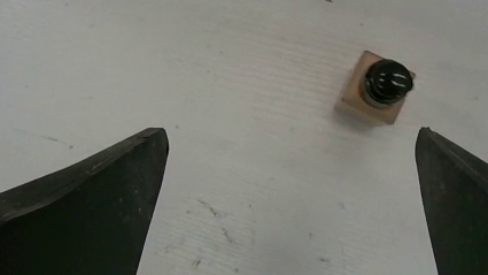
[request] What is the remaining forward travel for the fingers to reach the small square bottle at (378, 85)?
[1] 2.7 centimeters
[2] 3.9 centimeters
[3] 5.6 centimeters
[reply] [3] 5.6 centimeters
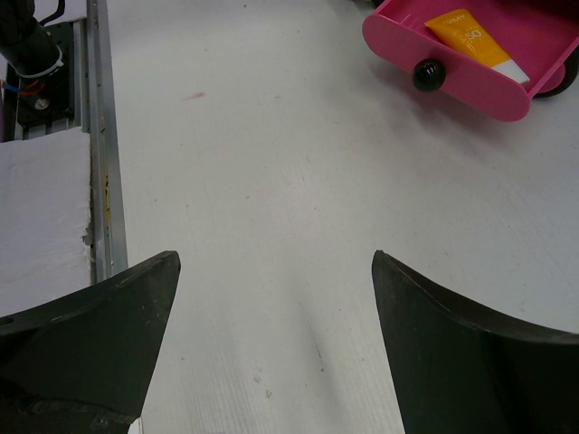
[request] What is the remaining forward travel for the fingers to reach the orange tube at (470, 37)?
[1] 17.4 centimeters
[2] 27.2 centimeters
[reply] [2] 27.2 centimeters
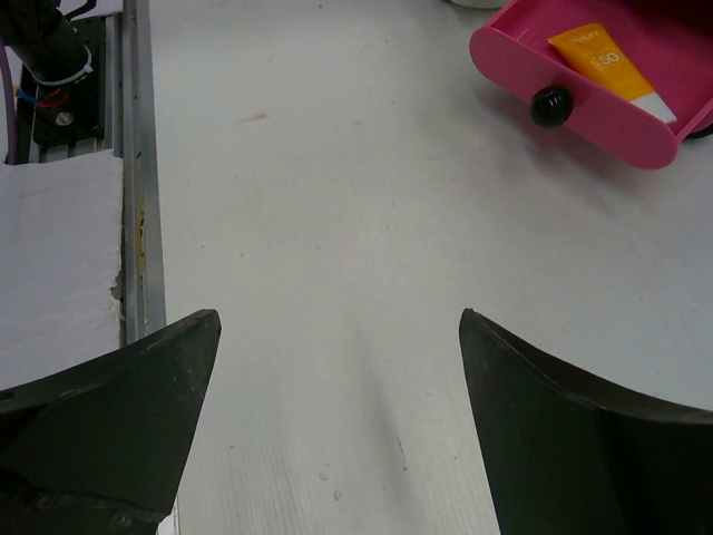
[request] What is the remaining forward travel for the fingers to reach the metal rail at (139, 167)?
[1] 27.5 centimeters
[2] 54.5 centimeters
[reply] [1] 27.5 centimeters
